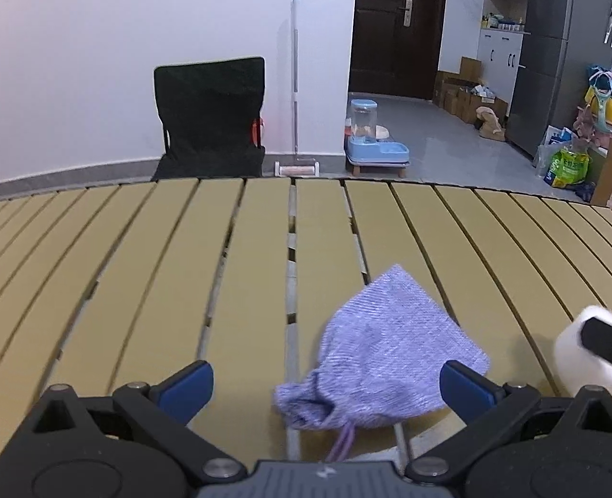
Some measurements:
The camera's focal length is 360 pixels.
The dark door @ (x=395, y=24) appears at a camera distance of 10 ft.
From where the picture was taken, the spot at (x=555, y=144) is about 6 ft away.
In the comparison between the spot at (x=481, y=5) and the black chair @ (x=210, y=115), the closer to the camera is the black chair @ (x=210, y=115).
The distance from the camera to the spot at (x=58, y=158) is 5 ft.
The camera sees the spot at (x=495, y=119) at a depth of 8 ft.
From where the picture was taken, the spot at (x=503, y=118) is about 9 ft away.
From the lens, the spot at (x=462, y=157) is about 7 ft away.
Between the purple drawstring pouch @ (x=390, y=363) and the spot at (x=599, y=416), the more distant from the lens is the purple drawstring pouch @ (x=390, y=363).
